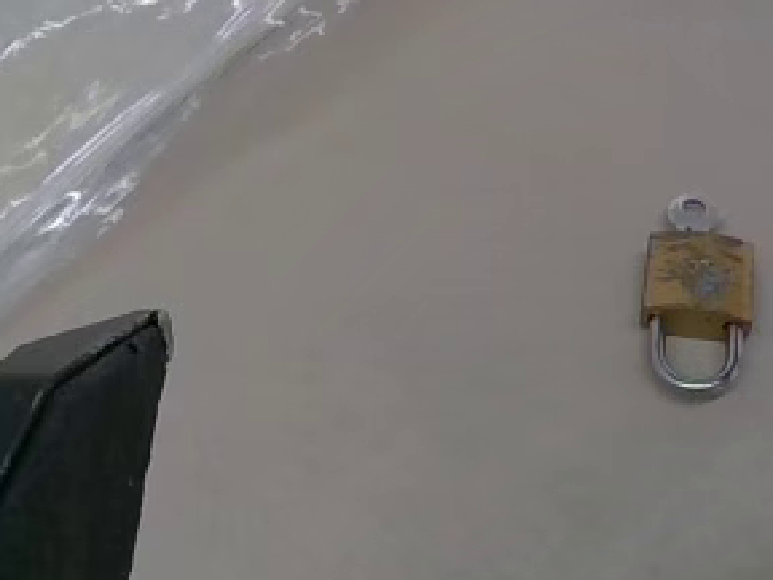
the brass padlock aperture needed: 2 cm
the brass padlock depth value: 22 cm
